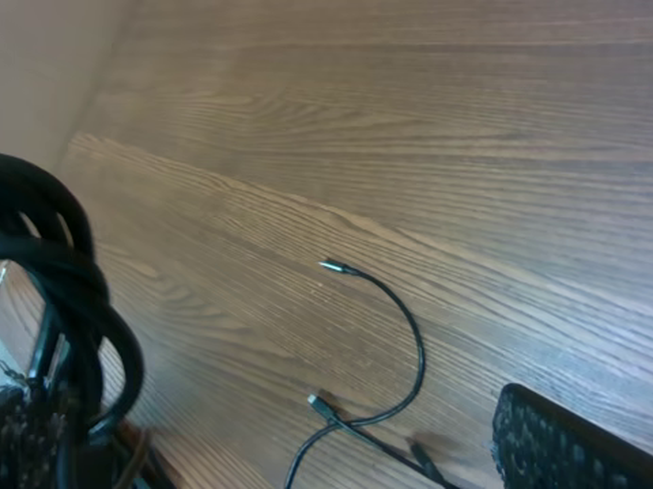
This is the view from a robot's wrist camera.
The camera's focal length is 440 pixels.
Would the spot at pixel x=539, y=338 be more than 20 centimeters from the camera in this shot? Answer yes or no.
Yes

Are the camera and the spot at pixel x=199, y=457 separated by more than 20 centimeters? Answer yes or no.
Yes

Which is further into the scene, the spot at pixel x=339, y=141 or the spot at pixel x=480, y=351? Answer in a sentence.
Of the spot at pixel x=339, y=141 and the spot at pixel x=480, y=351, the one with the larger depth is the spot at pixel x=339, y=141.

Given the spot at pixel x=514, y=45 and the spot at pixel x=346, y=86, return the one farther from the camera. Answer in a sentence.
Between the spot at pixel x=514, y=45 and the spot at pixel x=346, y=86, the more distant from the lens is the spot at pixel x=346, y=86.

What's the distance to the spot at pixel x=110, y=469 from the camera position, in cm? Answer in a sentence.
The image puts the spot at pixel x=110, y=469 at a depth of 48.8 centimeters.

